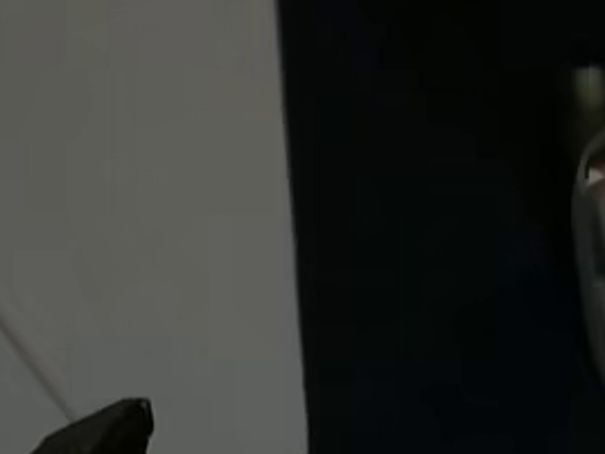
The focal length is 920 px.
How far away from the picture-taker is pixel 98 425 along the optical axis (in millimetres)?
97

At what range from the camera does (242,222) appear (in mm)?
601

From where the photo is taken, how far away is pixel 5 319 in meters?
0.627

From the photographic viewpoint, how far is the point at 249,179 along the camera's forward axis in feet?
1.964

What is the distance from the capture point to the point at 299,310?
24.03 inches

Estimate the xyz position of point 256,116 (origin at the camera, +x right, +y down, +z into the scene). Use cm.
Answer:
(-2.9, -6.8, 59.6)

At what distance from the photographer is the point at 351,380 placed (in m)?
0.606

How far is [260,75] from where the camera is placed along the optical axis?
59.4 cm

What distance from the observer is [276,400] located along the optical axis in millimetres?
607

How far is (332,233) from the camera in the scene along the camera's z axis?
607 millimetres
